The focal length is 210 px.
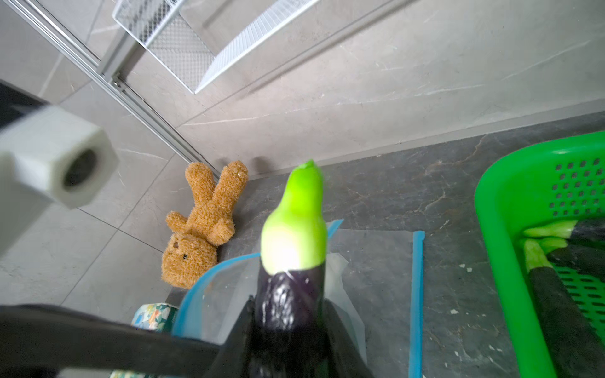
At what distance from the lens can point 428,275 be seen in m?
0.28

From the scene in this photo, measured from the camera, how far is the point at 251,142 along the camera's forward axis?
595 millimetres

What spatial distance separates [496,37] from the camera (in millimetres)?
282

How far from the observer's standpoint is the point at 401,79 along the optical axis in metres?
0.36

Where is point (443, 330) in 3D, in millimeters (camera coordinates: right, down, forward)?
(172, 149, 239)

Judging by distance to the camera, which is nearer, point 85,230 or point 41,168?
point 41,168

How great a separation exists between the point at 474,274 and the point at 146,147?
0.77 metres

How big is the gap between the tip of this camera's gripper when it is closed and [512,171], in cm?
25.6

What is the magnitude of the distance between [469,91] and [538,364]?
34.5cm

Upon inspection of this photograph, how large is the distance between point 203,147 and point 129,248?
0.33 metres

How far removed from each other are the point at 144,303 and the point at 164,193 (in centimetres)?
28.6

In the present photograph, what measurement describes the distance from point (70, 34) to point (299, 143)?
22.96 inches

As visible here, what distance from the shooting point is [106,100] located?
55.5 cm

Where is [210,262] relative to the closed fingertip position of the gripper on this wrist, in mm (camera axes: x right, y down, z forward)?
(-189, 107, 394)

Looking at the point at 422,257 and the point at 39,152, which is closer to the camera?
the point at 39,152

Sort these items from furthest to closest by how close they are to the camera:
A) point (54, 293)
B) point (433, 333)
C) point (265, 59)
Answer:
point (54, 293)
point (265, 59)
point (433, 333)

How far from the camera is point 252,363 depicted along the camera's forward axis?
0.201 feet

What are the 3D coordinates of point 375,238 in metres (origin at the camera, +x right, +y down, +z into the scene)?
(0.136, 0.074, 0.342)

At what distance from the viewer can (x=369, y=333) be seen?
10.80 inches

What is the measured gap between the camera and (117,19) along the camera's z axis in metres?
0.28

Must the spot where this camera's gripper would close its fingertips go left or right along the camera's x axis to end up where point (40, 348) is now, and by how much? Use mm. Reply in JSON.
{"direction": "left", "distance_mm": 69}

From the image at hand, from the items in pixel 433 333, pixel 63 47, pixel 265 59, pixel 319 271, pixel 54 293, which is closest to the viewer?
pixel 319 271

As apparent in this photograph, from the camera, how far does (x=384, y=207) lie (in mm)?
365

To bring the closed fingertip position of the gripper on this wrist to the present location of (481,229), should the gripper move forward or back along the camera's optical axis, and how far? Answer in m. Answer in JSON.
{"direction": "forward", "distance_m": 0.099}

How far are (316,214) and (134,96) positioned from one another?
28.35 inches

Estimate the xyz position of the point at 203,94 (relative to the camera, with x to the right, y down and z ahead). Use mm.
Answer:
(-215, -216, 516)

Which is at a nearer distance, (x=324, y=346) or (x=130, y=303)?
(x=324, y=346)
